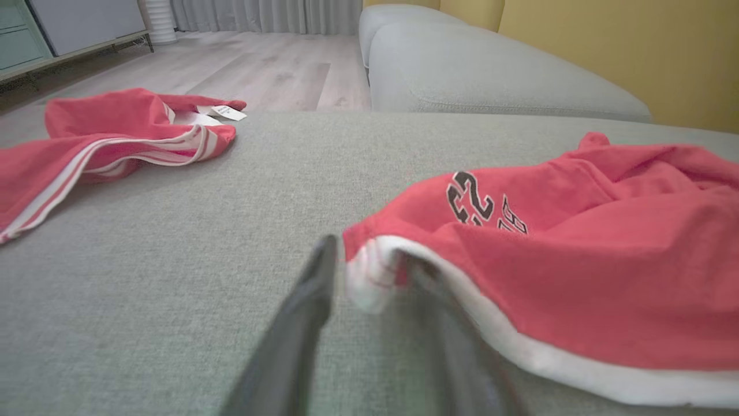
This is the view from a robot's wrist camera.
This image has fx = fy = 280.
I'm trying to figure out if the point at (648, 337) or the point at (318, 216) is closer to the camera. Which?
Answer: Should be the point at (648, 337).
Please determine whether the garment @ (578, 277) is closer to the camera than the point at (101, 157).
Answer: yes
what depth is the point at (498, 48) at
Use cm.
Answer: The point at (498, 48) sits about 80.0 cm away.
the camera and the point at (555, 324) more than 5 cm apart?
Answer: yes
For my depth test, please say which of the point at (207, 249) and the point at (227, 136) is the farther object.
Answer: The point at (227, 136), by depth.
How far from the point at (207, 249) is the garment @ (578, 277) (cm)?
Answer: The distance is about 19.1 cm.
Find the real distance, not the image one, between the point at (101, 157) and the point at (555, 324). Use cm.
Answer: Around 30.3 cm.
